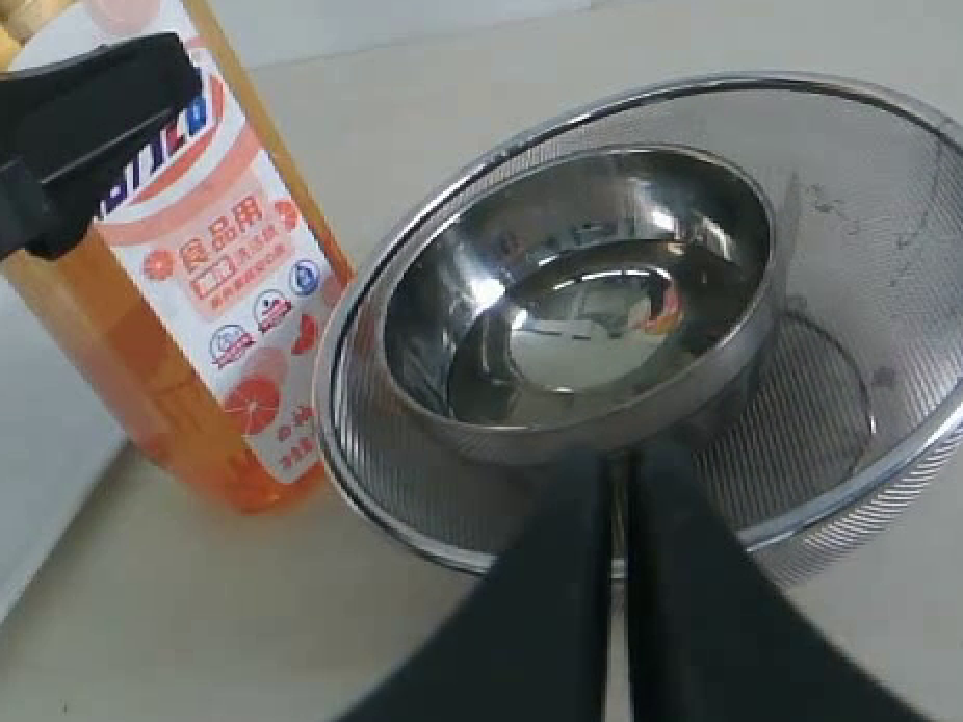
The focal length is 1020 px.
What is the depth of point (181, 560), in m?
0.386
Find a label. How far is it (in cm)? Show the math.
Location: (200, 221)
Edges: (127, 274), (283, 186)
Span in pixels = √((283 − 127)² + (274 − 186)²) = 179 px
Real span ≈ 5.8 cm
Depth = focal length × real span ÷ span in pixels = 1020 × 5.8 ÷ 179 = 33.1 cm
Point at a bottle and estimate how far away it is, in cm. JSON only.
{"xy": [200, 284], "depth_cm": 34.2}
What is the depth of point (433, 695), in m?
0.068
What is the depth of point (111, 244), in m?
0.315
